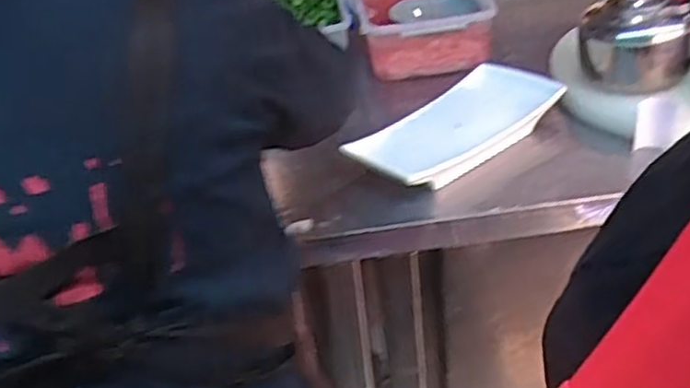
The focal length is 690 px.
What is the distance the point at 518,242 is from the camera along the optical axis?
96.9 cm

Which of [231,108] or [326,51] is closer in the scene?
[231,108]

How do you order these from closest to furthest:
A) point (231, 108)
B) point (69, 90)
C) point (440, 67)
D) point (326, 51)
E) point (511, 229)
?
point (69, 90) → point (231, 108) → point (326, 51) → point (511, 229) → point (440, 67)

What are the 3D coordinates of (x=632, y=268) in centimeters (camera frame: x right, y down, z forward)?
(11.4, 2.9, 27.5)

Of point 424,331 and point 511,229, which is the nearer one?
point 511,229

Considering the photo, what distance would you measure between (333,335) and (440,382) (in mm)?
201

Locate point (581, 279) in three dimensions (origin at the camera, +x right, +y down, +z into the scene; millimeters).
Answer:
(106, 38, 312)

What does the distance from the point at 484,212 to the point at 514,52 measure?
1.618 ft

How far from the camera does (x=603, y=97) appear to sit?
106.5 cm

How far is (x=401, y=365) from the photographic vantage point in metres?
1.111

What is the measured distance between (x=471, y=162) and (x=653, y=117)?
26.6 cm

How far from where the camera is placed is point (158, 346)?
1.831ft

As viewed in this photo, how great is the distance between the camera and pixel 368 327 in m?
1.126

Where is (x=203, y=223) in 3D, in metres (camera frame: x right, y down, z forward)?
(-0.110, 0.023, 0.534)

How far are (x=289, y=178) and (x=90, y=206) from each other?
530 millimetres

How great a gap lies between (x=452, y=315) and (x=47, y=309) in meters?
0.654

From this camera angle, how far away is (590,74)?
1076 millimetres

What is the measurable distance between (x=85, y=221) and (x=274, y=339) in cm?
22.5

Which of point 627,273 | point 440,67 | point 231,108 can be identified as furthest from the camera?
point 440,67

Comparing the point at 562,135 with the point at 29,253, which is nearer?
the point at 29,253

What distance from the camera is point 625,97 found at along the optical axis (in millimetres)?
1054

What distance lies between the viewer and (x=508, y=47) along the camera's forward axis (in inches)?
51.05

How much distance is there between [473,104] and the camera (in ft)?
3.558
